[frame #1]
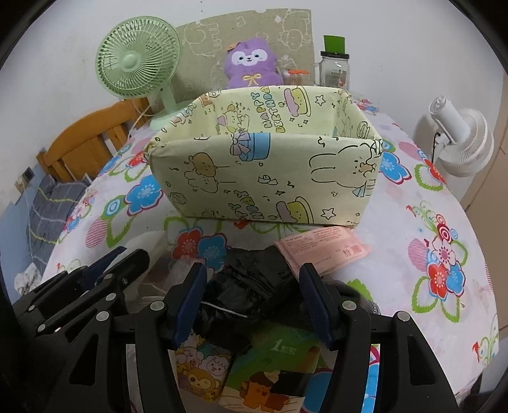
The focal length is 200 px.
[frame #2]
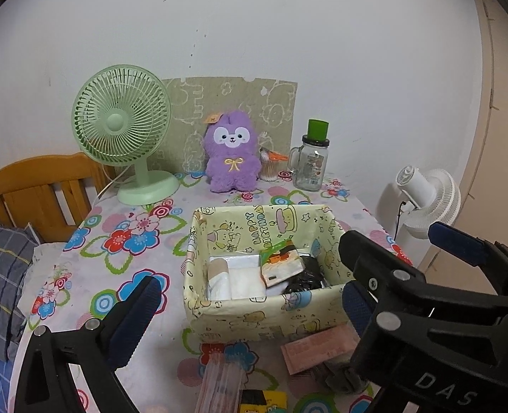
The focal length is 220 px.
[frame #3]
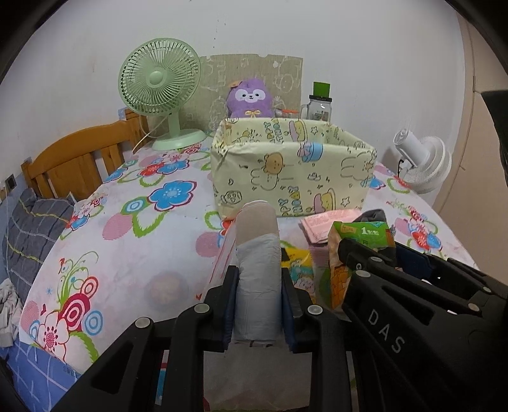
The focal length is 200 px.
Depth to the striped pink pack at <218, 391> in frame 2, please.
15.6 centimeters.
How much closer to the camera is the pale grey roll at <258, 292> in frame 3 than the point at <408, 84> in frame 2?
47.5 centimeters.
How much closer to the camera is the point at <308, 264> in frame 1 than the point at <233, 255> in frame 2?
22.5 centimeters.
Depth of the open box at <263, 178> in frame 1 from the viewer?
14.7 centimeters.
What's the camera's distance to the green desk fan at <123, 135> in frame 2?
34.8 centimeters.
